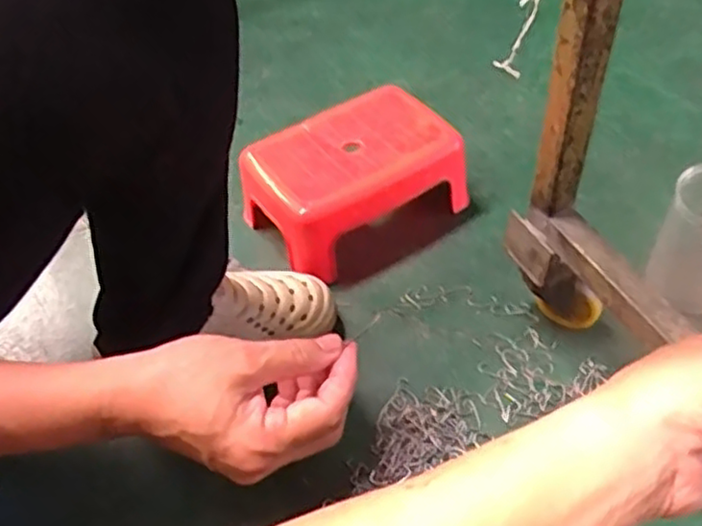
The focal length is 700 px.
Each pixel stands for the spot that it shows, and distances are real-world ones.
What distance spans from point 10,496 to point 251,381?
46.6 cm

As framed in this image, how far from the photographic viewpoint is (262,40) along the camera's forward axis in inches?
48.00

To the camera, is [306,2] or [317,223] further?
[306,2]

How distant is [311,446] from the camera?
0.356 meters

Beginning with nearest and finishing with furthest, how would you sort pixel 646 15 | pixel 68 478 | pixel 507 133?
1. pixel 68 478
2. pixel 507 133
3. pixel 646 15

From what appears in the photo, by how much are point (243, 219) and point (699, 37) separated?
81.9cm

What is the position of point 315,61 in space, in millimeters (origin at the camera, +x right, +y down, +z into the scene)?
(-58, -332, 1161)

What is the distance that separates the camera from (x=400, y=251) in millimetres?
876

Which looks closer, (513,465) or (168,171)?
(513,465)

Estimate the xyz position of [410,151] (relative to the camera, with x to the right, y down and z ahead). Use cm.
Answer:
(6.9, -13.0, 81.3)

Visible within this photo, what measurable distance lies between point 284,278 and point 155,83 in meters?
0.319

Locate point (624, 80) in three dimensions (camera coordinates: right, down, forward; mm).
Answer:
(433, -289, 1093)

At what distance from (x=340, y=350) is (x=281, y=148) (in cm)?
50.3

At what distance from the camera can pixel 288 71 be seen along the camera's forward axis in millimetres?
1145

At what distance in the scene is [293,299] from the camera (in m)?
0.732

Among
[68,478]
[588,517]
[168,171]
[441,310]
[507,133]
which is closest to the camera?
[588,517]

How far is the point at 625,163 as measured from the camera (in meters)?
0.941

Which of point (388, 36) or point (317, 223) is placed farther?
point (388, 36)

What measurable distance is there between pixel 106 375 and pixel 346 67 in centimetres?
89.7

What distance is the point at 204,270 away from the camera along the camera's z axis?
0.645m

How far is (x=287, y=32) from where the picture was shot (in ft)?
4.055

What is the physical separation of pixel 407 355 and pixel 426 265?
0.405 ft

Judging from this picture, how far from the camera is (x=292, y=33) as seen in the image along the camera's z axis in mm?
1237
